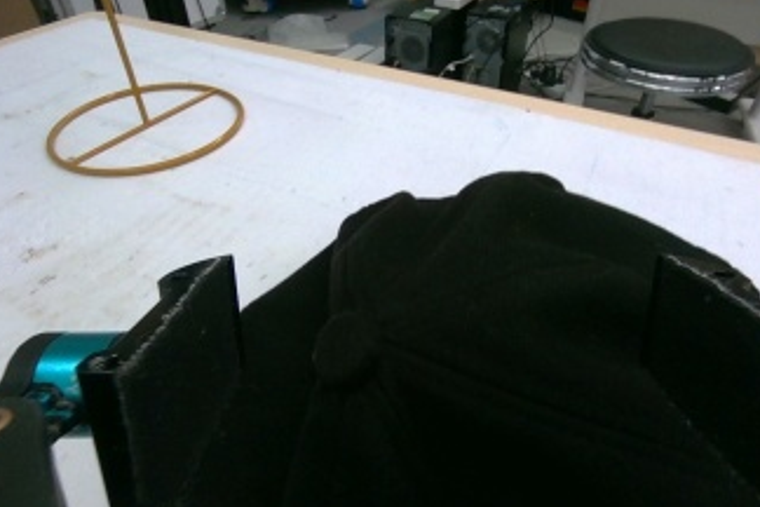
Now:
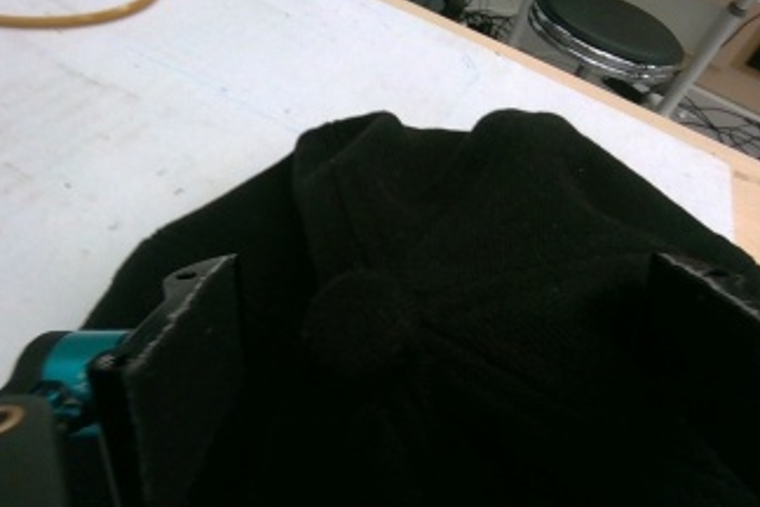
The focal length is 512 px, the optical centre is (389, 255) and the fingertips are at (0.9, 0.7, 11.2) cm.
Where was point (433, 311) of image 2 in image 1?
[390, 332]
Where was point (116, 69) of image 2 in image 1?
[213, 190]
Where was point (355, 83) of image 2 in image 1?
[399, 163]
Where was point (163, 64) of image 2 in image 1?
[246, 179]
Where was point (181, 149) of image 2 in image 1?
[264, 243]
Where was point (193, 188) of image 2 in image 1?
[273, 273]
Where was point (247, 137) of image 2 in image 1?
[313, 225]
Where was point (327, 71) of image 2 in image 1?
[375, 158]
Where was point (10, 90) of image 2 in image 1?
[143, 221]
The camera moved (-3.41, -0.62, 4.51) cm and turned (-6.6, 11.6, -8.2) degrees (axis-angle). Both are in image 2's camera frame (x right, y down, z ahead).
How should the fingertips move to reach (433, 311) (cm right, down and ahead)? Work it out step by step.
Match in image 1: (390, 332)
Lens distortion: small
Without the rotation = (390, 332) rotated by (6.6, -11.6, 8.2) degrees = (279, 265)
Shift in x = 279 − 433 = -154 px
Pixels from centre = 279 − 389 = -110 px
Depth = (focal length × move right − pixels from centre × move ahead) / shift = (512 × (-3.41) − (-110) × 4.51) / (-154) = (-1745.92 − (-496.1)) / (-154) = -1249.82 / (-154) = 8.1 cm
Right of the camera = (x − centre x) × depth / focal length = (433 − 389) × 8.1 / 512 = 0.7 cm
Down from the camera = (y − centre y) × depth / focal length = (311 − 255) × 8.1 / 512 = 0.9 cm
Offset = (right, down, depth) − fingertips = (0.7, 0.9, 8.1) − (0.9, 0.7, 11.2) = (-0.2, 0.2, -3.1) cm
If I closed now, would that point be between the fingertips? maybe
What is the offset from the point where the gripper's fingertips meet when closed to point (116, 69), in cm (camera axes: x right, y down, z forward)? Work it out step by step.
Match in image 1: (213, 190)
Lens distortion: small, but the point shifts too little to triangulate reliably
Depth by eye ≈ 27.9 cm
Right of the camera = (x − centre x) × depth / focal length = (116 − 389) × 27.9 / 512 = -14.9 cm
Down from the camera = (y − centre y) × depth / focal length = (69 − 255) × 27.9 / 512 = -10.1 cm
Offset = (right, down, depth) − fingertips = (-14.9, -10.1, 27.9) − (0.9, 0.7, 11.2) = (-15.8, -10.8, 16.7) cm
If I closed now, would that point be between the fingertips? no
